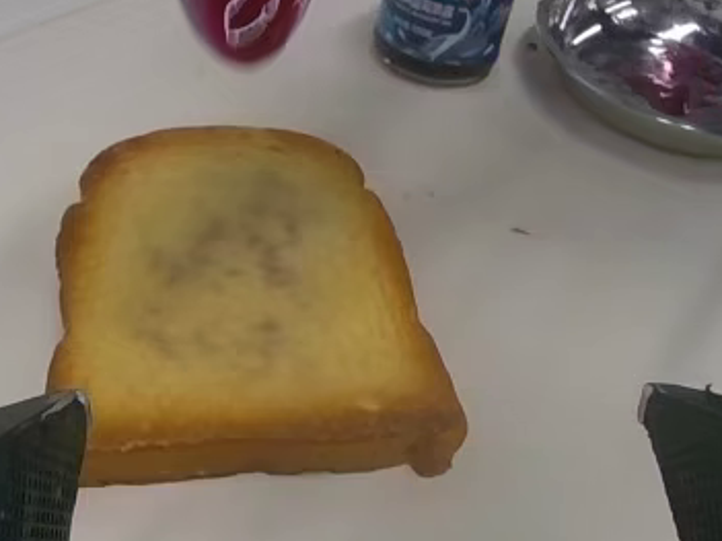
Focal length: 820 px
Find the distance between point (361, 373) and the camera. 21.2 cm.
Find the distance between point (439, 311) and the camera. 26.6 cm.
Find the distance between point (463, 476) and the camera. 22.0 cm.
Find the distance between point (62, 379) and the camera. 20.0 cm.
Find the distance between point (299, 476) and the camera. 21.1 cm.
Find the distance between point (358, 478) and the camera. 21.4 cm.
